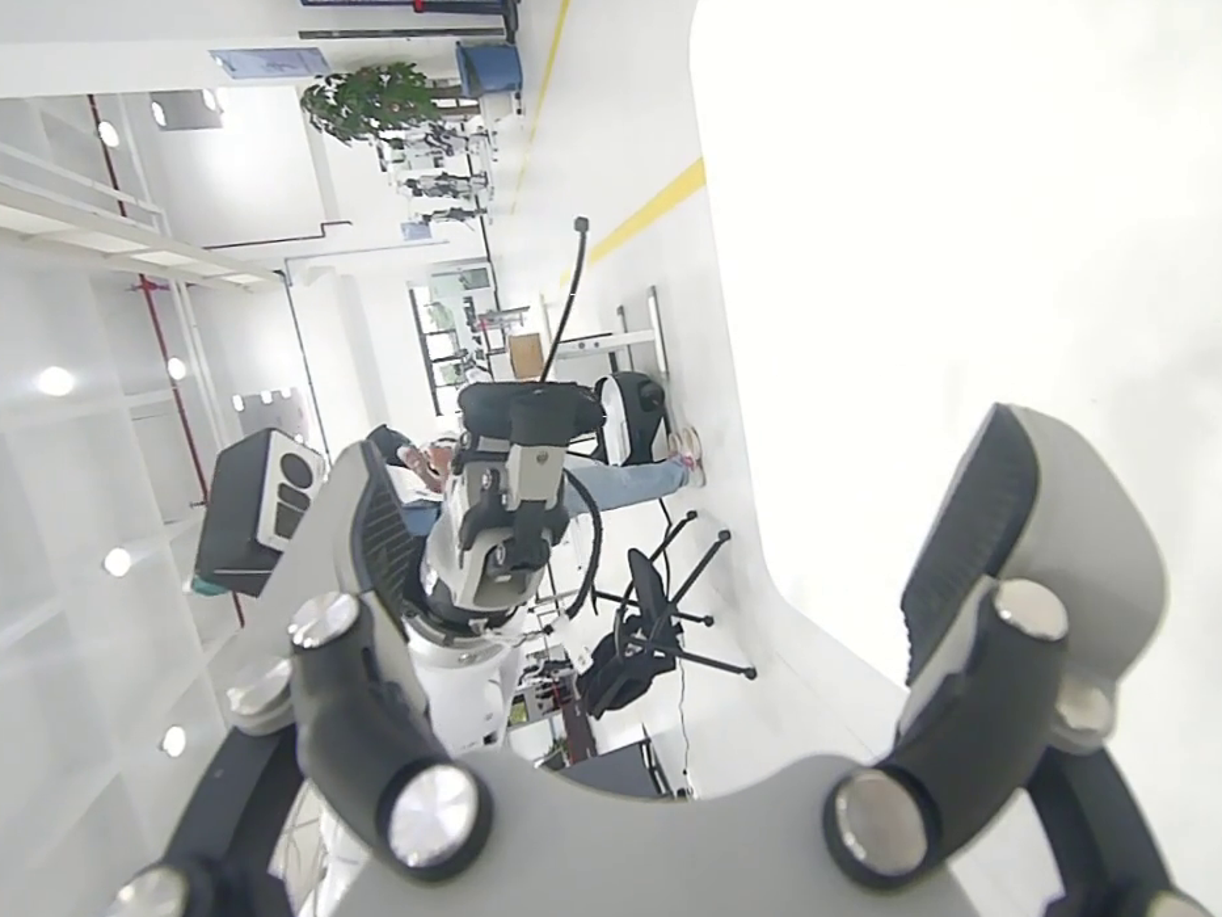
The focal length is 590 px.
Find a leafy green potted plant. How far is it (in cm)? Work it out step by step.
Pixel: (376, 100)
Edge pixels: (309, 116), (432, 87)
Span in the image = √((432 - 309)² + (116 - 87)²) = 126 px
Physical span ≈ 109.4 cm
Distance = focal length · physical span / span in the image = 590 · 109.4 / 126 = 512.3 cm
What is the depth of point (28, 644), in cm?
393.1
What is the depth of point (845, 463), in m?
0.453
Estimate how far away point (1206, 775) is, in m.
0.242
